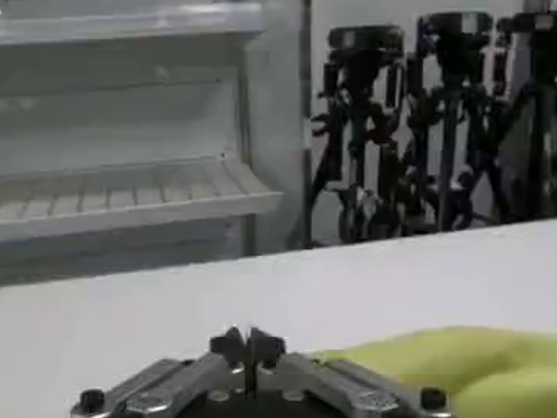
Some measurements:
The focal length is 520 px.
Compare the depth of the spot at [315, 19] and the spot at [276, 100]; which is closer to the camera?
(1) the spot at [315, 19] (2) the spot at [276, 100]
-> 2
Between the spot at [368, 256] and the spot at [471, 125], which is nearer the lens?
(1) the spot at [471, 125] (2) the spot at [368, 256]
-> 2
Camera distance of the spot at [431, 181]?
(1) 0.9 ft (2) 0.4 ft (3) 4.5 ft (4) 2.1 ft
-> 3
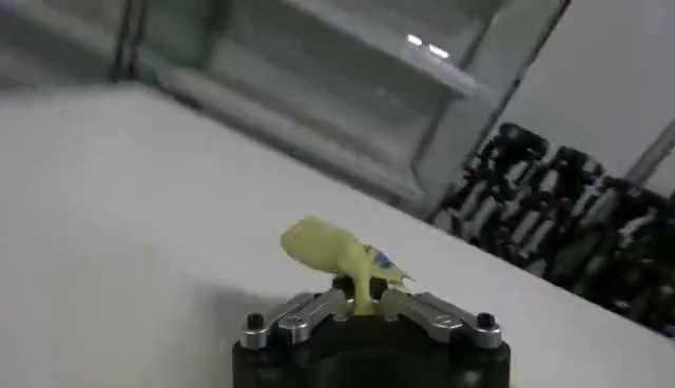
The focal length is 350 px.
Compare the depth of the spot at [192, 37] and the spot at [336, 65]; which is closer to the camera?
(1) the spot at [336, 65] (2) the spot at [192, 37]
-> 2
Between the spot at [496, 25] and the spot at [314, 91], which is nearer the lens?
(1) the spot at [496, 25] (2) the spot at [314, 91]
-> 1
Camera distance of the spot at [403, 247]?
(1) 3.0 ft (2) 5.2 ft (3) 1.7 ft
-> 3
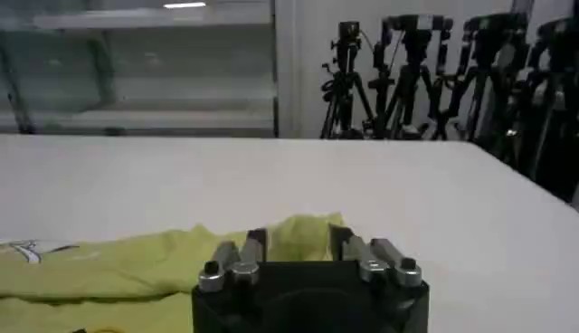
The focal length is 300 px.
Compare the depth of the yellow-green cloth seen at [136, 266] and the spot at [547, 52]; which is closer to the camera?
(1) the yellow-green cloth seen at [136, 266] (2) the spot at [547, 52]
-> 1
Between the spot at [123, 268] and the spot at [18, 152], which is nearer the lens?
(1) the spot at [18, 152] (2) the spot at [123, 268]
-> 2
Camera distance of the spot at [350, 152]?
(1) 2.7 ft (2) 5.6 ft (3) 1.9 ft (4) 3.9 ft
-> 3
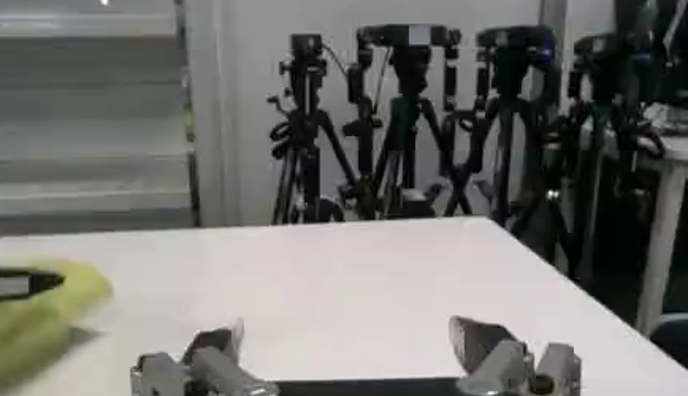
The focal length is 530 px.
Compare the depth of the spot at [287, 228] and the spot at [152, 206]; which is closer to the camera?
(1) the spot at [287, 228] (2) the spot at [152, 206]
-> 1
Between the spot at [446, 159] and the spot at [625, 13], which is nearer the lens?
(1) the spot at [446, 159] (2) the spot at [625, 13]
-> 1
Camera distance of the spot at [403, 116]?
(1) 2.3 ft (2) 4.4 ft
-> 2
